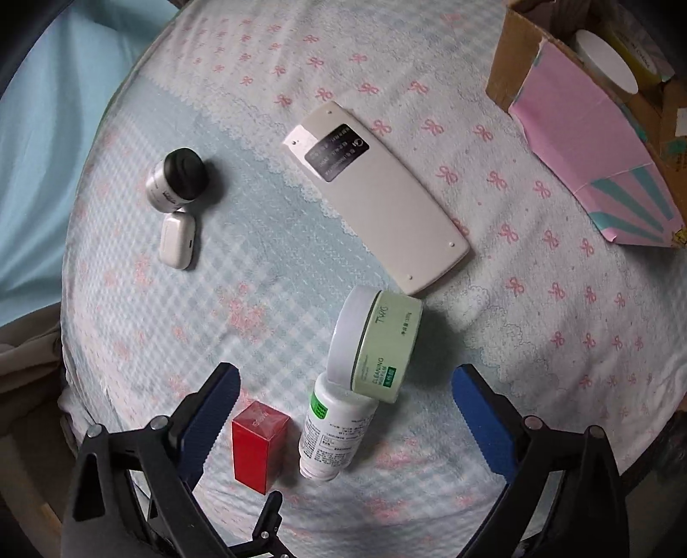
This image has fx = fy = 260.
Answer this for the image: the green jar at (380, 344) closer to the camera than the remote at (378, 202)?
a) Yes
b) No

a

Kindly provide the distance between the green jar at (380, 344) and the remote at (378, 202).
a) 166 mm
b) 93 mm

b

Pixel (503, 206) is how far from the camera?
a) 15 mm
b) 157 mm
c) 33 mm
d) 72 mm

b

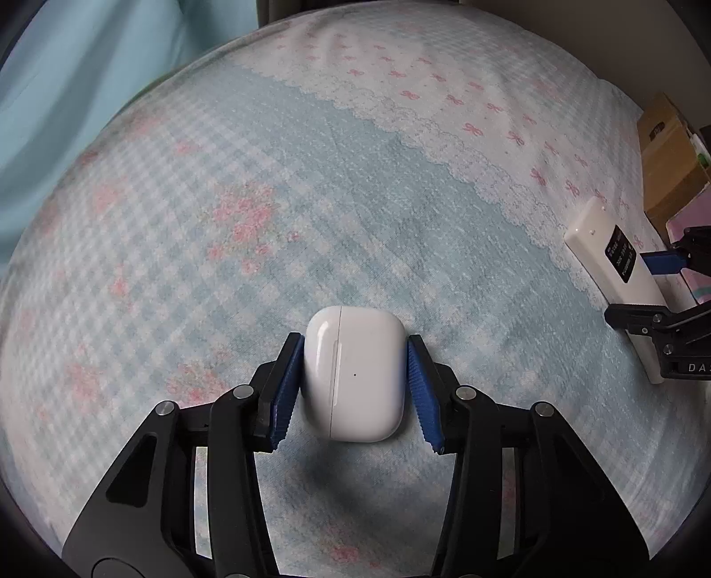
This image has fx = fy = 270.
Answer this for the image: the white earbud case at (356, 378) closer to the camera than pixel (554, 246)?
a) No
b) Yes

b

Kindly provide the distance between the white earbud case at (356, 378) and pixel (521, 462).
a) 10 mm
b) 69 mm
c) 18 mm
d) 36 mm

b

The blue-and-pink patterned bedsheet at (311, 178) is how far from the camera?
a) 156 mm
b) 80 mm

a

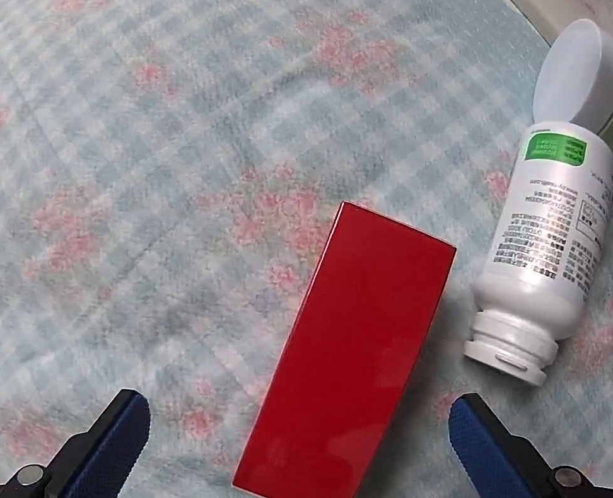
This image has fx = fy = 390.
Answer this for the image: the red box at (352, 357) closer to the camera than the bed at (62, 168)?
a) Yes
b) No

a

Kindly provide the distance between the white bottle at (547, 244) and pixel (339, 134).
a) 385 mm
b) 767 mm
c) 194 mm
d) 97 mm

d

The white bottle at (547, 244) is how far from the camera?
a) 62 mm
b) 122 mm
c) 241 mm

b

